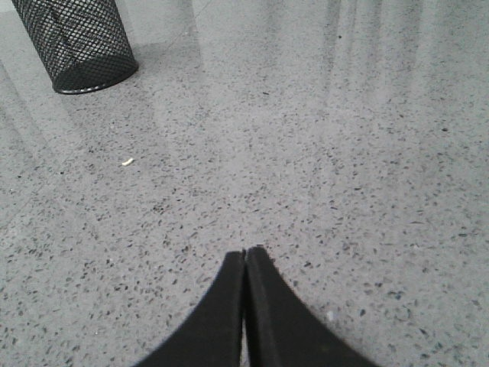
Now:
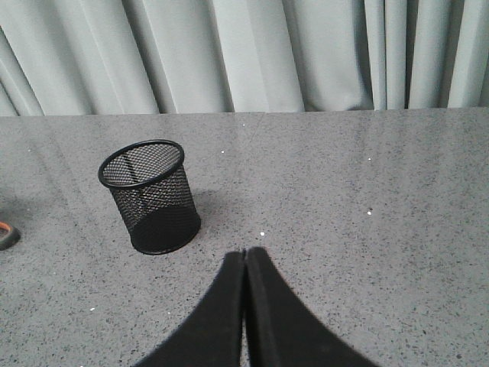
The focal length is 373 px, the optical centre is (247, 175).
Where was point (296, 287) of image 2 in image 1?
[247, 102]
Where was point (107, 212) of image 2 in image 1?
[29, 69]
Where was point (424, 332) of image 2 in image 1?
[401, 117]
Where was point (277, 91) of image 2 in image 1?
out of view
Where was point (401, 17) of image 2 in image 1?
out of view
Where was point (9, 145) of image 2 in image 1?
out of view
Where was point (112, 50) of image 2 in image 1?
out of view
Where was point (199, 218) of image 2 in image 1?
[136, 63]
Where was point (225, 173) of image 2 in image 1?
[173, 30]
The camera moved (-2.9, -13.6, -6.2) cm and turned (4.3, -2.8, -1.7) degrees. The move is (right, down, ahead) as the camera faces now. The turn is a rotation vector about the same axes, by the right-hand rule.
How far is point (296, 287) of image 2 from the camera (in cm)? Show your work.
In image 1: (247, 102)
Lens distortion: small
With the camera's turn undone = (247, 102) rotated by (-4.3, 2.8, 1.7) degrees = (267, 131)
Disparity in y = 131 − 287 = -156 px
Pixels from centre = 131 − 175 = -44 px
Depth = (focal length × move down − pixels from centre × move ahead) ÷ disparity = (373 × (-13.6) − (-44) × (-6.2)) ÷ (-156) = (-5072.8 − 272.8) ÷ (-156) = -5345.6 ÷ (-156) = 34.3 cm
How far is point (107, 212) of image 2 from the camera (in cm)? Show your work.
In image 1: (29, 69)
Lens distortion: small
With the camera's turn undone = (29, 69) rotated by (-4.3, 2.8, 1.7) degrees = (59, 95)
Disparity in y = 95 − 212 = -117 px
Pixels from centre = 95 − 175 = -80 px
Depth = (focal length × move down − pixels from centre × move ahead) ÷ disparity = (373 × (-13.6) − (-80) × (-6.2)) ÷ (-117) = (-5072.8 − 496) ÷ (-117) = -5568.8 ÷ (-117) = 47.6 cm
